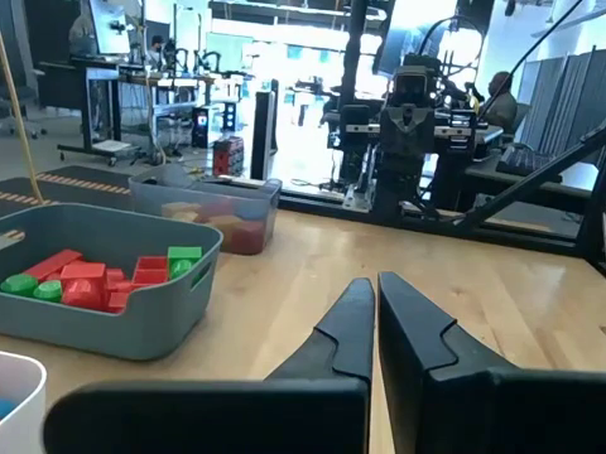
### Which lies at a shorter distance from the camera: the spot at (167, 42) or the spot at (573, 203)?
The spot at (573, 203)

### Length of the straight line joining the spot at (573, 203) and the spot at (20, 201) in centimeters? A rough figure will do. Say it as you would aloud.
Three hundred eight centimetres

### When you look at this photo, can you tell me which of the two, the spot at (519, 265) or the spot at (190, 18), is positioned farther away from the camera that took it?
The spot at (190, 18)

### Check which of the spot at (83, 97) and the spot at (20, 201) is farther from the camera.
The spot at (83, 97)

